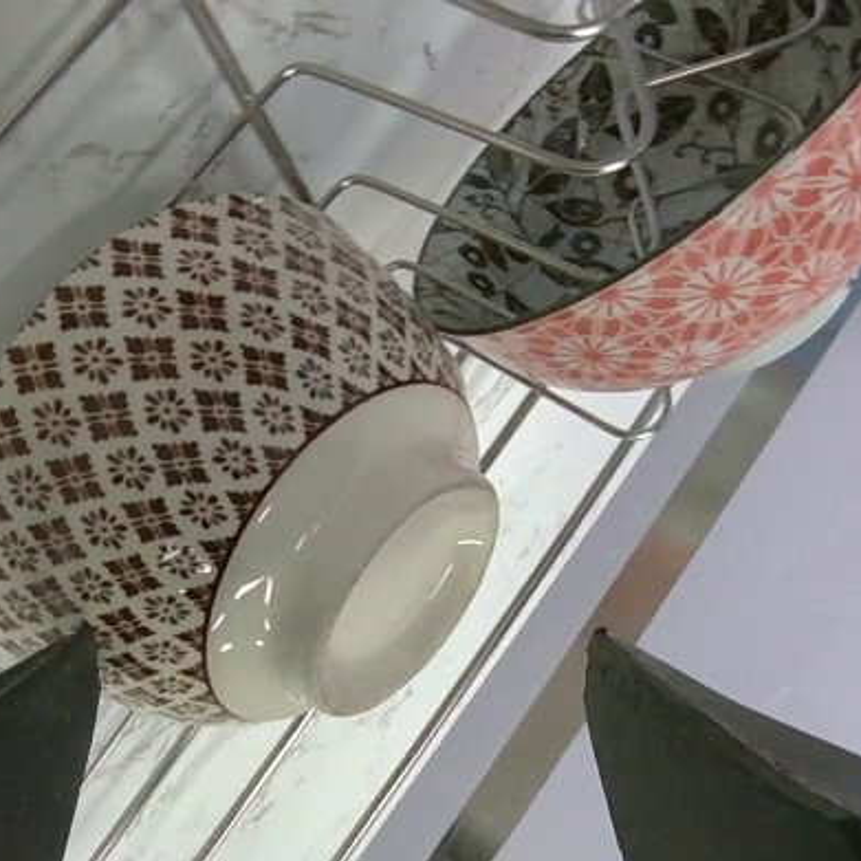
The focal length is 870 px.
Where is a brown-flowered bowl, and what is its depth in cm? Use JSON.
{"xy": [223, 452], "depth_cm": 13.8}
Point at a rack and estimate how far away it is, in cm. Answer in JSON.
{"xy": [639, 93], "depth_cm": 20.0}
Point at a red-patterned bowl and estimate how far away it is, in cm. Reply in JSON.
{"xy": [776, 208], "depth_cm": 13.5}
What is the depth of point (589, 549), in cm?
59.5
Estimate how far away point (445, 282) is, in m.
0.210
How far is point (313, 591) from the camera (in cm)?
14.6
